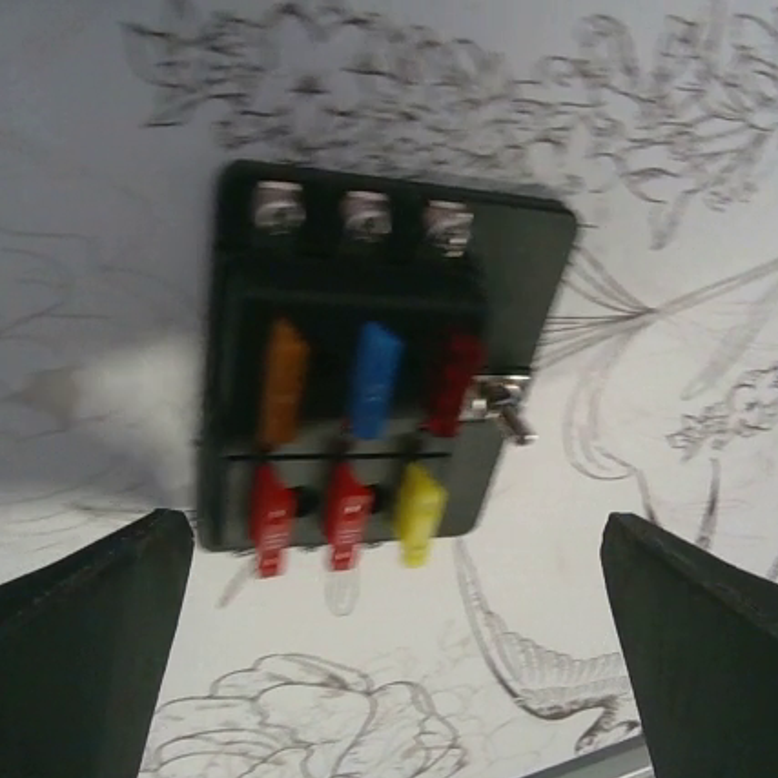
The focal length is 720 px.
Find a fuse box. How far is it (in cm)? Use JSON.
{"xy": [378, 308], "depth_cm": 11.9}
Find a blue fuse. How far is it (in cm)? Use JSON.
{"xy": [378, 350], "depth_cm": 11.6}
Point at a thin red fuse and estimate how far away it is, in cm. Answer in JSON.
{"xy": [274, 501], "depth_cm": 13.3}
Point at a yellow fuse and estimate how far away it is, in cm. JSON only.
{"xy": [423, 496], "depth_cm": 14.2}
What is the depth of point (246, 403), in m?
0.12
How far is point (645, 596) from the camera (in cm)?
12.5
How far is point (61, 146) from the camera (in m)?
0.11
